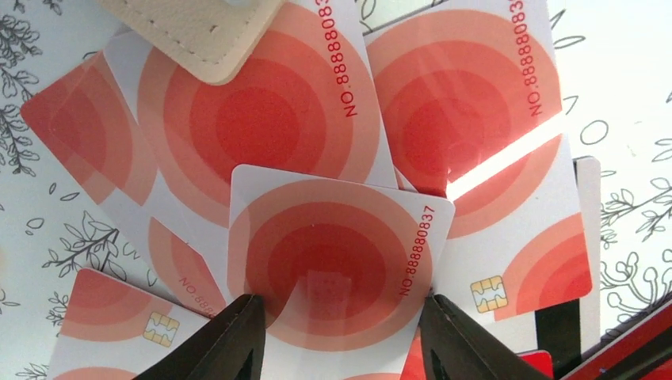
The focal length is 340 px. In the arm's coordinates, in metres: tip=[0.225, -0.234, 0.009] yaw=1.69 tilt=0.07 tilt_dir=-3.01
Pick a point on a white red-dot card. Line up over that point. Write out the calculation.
White red-dot card: at (333, 253)
Where the gripper would land: (344, 309)
Gap right in the image ≈ -0.003 m
Gap up in the image ≈ 0.018 m
Image right, in the arm's axes = (cos(yaw), sin(yaw)) = (cos(1.69), sin(1.69)) = (-0.119, 0.993)
Image up, in the arm's axes = (-sin(yaw), cos(yaw)) = (-0.993, -0.119)
Move = gap right * image right + gap up * image up = -0.003 * (-0.119, 0.993) + 0.018 * (-0.993, -0.119) = (-0.018, -0.005) m
Target = tip + move = (0.225, -0.234) + (-0.018, -0.005) = (0.207, -0.239) m
Length of the move = sqrt((-0.018)^2 + (-0.005)^2) = 0.019 m
Lined up before moving (within 0.02 m)? 0.019 < 0.02, so yes
